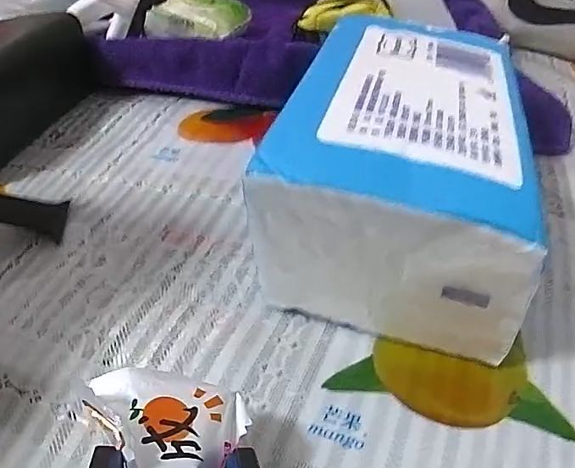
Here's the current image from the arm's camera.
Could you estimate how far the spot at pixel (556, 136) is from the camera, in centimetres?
27.2cm.
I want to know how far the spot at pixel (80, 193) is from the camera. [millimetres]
241mm.
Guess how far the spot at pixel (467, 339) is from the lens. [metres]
0.160m.
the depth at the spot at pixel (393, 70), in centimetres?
19.7cm.
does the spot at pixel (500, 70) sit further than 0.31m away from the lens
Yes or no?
No.
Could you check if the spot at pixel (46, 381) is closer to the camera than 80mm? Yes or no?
No.
